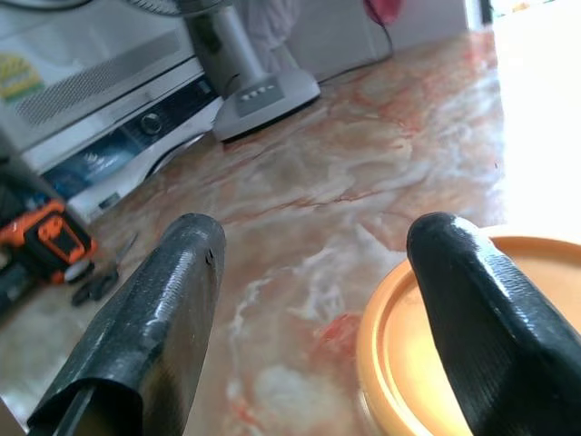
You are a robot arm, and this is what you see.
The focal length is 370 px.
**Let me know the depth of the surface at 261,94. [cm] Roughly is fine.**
Approximately 70 centimeters.

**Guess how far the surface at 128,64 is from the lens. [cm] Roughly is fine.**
I'd estimate 85 centimeters.

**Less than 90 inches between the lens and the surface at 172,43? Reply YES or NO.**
YES

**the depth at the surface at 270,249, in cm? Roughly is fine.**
It's roughly 36 centimeters from the lens.

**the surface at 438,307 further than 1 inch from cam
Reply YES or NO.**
YES

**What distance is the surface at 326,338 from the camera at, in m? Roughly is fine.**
It's roughly 0.25 meters from the lens.

